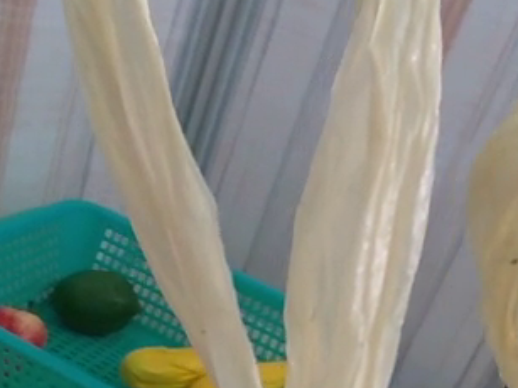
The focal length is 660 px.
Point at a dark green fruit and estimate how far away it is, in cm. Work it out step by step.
Location: (97, 302)
Endpoints: (62, 318), (130, 284)
Apparent size = √((130 - 62)² + (318 - 284)²) = 76 px
Physical size ≈ 7.4 cm
Depth = focal length · physical size / apparent size = 660 · 7.4 / 76 = 64.3 cm
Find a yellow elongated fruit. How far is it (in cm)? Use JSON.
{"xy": [156, 371], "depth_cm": 59.3}
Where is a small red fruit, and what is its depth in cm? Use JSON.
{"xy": [32, 324], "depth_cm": 57.8}
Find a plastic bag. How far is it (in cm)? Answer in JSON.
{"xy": [355, 248], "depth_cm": 8.0}
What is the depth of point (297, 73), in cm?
79.5
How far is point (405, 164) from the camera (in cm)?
8.0
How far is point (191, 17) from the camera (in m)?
0.782
